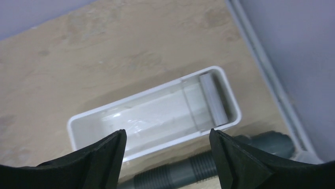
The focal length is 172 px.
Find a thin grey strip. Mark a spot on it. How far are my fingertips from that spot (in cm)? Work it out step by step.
Where the fingertips would meet: at (167, 138), depth ≈ 14.6 cm
Thin grey strip: at (213, 99), depth ≈ 26.9 cm
Forward = object depth − fingertip depth = 26.9 − 14.6 = 12.3 cm
Right of the fingertips ≈ 7.0 cm
Down from the fingertips ≈ -3.2 cm
Distance = √(forward² + right² + down²) = √(12.3² + 7.0² + (-3.2)²) = 14.5 cm
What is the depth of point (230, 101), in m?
0.268
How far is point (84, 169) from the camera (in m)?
0.078
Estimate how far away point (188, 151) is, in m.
0.320
